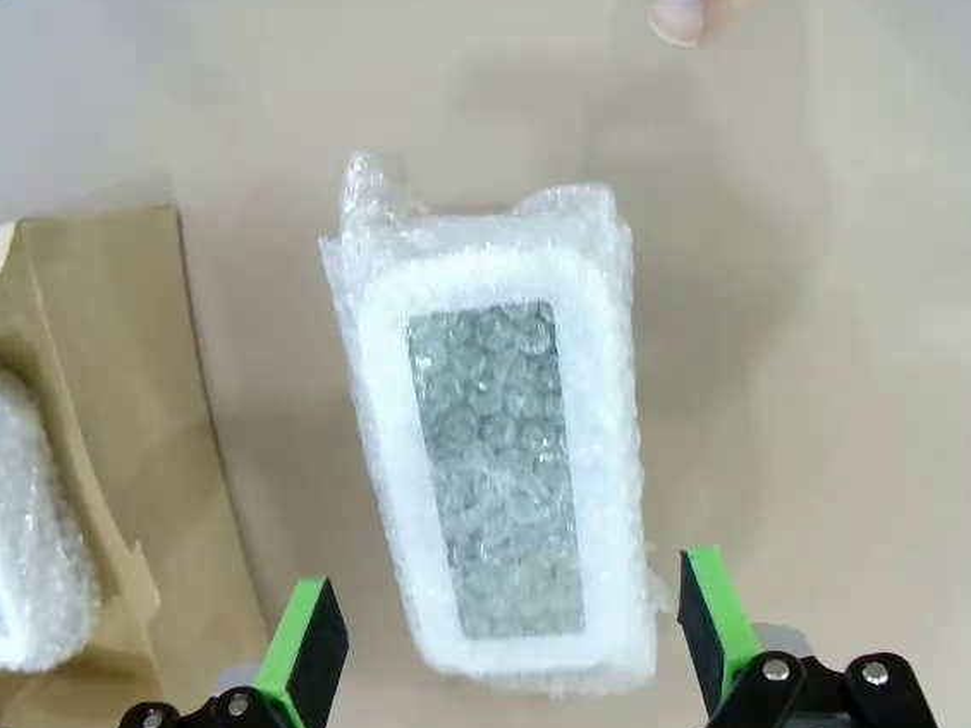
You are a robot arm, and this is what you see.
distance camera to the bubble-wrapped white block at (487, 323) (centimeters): 16.3
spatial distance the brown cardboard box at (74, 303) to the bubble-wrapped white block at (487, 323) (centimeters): 12.4
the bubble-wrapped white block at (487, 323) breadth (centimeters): 7.8
